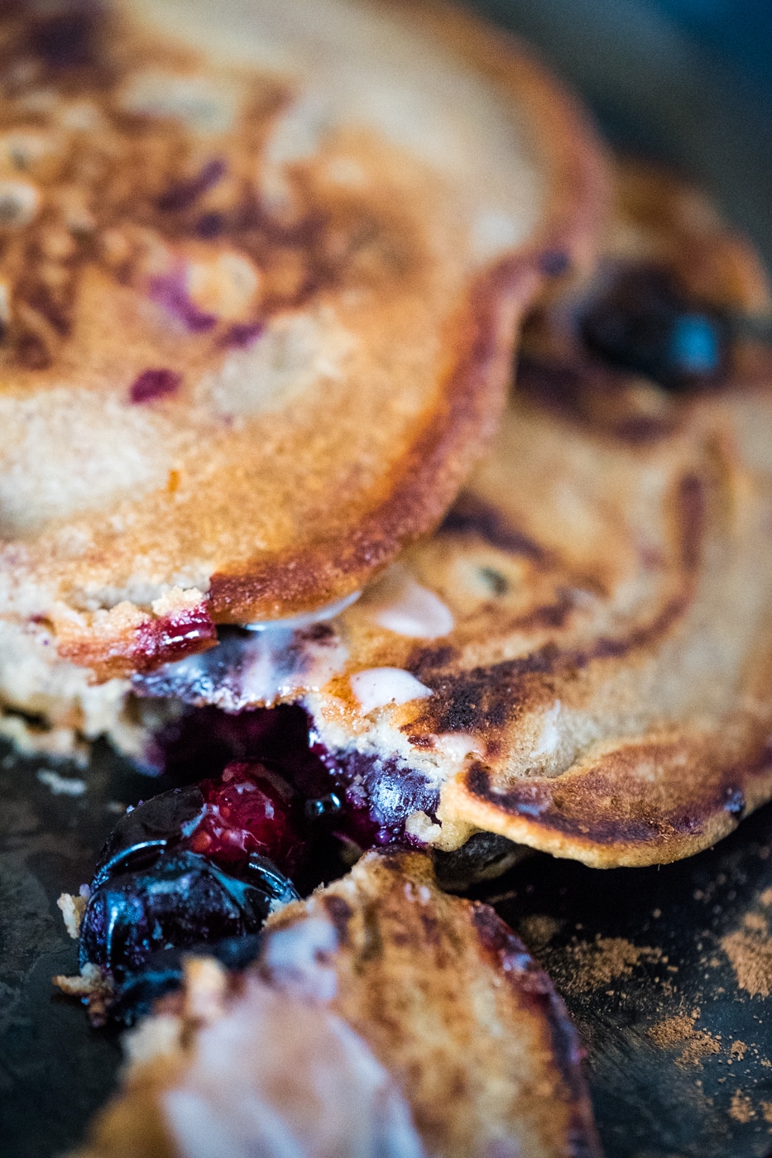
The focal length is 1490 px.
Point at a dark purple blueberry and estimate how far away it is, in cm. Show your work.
Location: (175, 906)
Edge pixels: (83, 926), (289, 880)
Apparent size = √((289 − 83)² + (926 − 880)²) = 211 px
True size ≈ 1.4 cm
Distance = focal length × true size / apparent size = 1490 × 1.4 / 211 = 9.9 cm
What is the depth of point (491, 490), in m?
0.123
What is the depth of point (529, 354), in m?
0.136
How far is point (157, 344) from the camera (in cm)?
11.4
